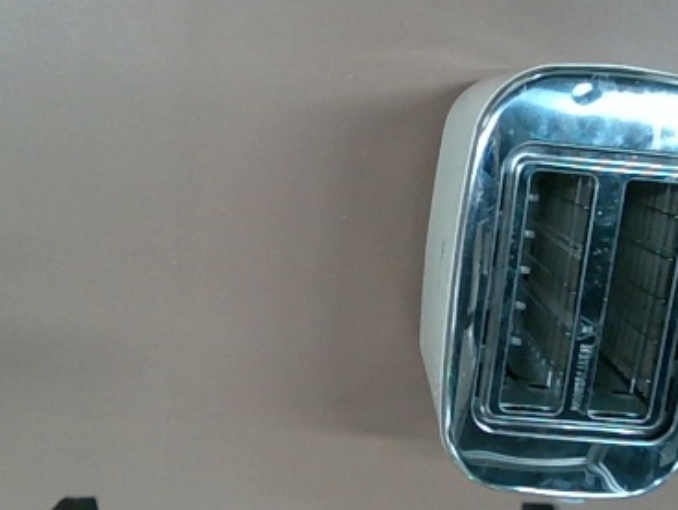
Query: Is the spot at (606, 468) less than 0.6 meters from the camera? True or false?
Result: True
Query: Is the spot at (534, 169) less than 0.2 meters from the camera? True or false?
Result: False
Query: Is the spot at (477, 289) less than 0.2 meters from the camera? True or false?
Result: False
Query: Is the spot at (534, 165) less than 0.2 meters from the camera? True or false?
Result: False
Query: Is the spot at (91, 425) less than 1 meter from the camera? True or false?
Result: True
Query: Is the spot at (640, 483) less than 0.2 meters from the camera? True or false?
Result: False
